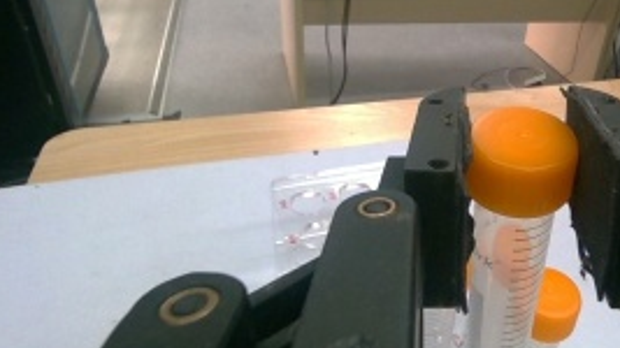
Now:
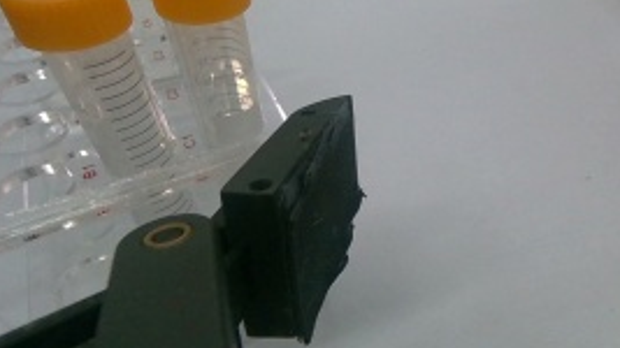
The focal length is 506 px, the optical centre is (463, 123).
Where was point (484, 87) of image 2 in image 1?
out of view
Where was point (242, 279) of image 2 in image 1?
on the gripper
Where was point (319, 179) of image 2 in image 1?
on the gripper
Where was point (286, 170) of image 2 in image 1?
on the gripper
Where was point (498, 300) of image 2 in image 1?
out of view
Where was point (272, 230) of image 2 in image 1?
on the gripper
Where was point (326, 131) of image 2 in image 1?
on the gripper
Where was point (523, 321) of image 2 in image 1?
out of view
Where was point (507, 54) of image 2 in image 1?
out of view
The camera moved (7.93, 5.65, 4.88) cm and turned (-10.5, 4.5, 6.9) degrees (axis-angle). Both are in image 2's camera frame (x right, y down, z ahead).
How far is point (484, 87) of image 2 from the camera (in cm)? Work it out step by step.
Same point in image 1: out of view, so can't triangulate
Depth ≈ 29.2 cm
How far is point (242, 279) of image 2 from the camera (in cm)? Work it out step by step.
Same point in image 1: it moves with the camera, so can't triangulate
Depth ≈ 6.9 cm
